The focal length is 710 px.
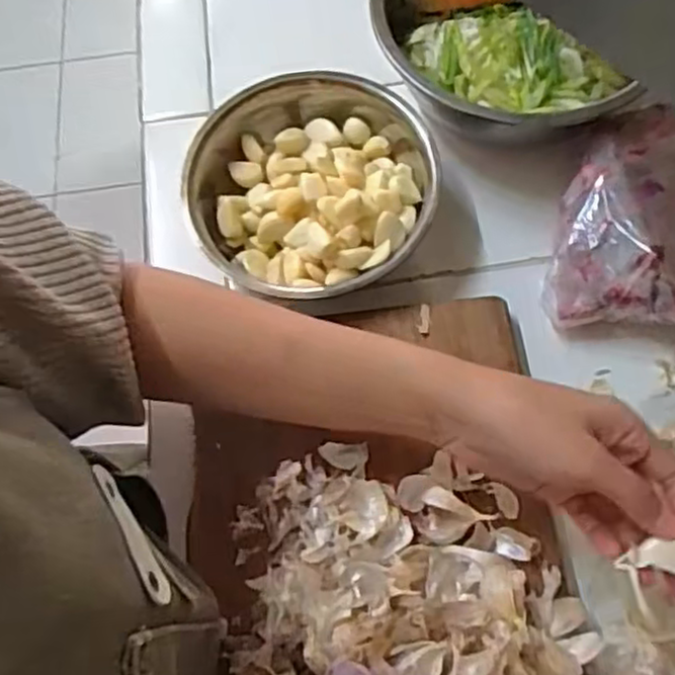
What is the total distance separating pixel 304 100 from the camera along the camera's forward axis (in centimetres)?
54.3

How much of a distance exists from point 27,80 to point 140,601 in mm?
1977

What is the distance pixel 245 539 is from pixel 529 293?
0.868 feet

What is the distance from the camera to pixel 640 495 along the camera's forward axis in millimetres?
338

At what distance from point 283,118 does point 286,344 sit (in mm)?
253

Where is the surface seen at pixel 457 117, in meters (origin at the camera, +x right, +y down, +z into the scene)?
(0.094, -0.173, 0.532)

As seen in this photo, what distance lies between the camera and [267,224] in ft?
1.688

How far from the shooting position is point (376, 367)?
0.363 m

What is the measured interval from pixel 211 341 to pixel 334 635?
168 mm

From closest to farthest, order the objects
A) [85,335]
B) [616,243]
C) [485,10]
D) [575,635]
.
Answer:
[85,335] → [575,635] → [616,243] → [485,10]

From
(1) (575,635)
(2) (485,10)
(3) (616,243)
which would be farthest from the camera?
(2) (485,10)

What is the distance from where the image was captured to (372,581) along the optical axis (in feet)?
1.313

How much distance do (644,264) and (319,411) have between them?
237 millimetres

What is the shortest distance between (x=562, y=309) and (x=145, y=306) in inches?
11.01

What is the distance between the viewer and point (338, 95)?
0.539 metres

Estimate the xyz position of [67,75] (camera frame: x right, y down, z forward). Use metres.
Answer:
(-0.729, -0.723, 1.902)

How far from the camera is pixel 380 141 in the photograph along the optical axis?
544 millimetres

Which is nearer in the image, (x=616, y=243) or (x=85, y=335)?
(x=85, y=335)

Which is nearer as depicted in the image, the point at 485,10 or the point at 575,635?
the point at 575,635

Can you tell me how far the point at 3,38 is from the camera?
190.3cm

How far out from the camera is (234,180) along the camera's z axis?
54.1cm

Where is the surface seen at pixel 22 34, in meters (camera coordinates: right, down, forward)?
(-0.855, -0.838, 1.910)
